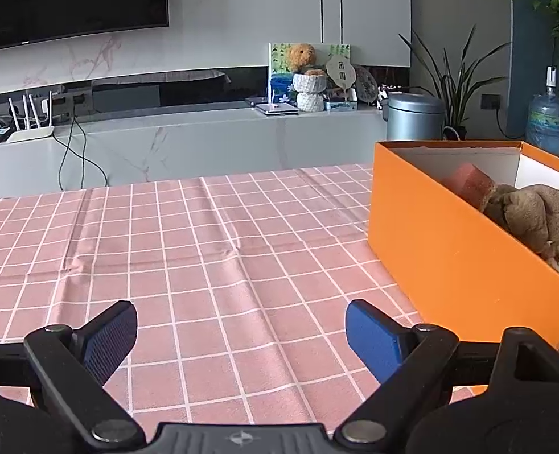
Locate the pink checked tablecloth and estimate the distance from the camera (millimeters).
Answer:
(125, 259), 459 millimeters

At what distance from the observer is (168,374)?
0.298 metres

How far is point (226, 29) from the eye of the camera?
169.5 cm

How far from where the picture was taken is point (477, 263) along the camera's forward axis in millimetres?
279

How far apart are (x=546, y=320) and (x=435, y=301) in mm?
130

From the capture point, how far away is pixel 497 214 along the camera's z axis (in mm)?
363

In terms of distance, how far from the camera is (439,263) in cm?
32.8

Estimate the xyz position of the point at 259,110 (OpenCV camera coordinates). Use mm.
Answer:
(-83, -501, 1781)

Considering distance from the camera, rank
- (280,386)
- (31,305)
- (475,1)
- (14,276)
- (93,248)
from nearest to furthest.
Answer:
(280,386) < (31,305) < (14,276) < (93,248) < (475,1)

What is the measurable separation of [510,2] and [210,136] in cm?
194.6

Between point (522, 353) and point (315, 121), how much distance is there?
1.700m

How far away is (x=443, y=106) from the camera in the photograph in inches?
62.92

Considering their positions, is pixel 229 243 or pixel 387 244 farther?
pixel 229 243

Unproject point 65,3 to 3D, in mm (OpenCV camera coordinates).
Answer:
(-848, -898, 1373)

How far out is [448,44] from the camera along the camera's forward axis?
199.8 centimetres

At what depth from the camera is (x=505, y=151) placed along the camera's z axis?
1.491 ft

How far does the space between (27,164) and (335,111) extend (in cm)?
129.7

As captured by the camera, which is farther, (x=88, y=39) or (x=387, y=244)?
(x=88, y=39)
